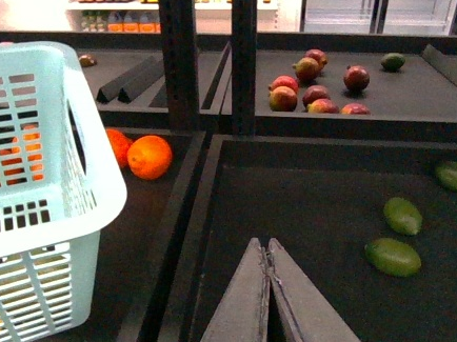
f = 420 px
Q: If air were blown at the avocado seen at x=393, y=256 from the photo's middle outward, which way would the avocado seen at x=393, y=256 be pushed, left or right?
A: Right.
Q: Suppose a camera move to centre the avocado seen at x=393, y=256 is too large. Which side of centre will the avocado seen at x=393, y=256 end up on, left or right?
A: Left.
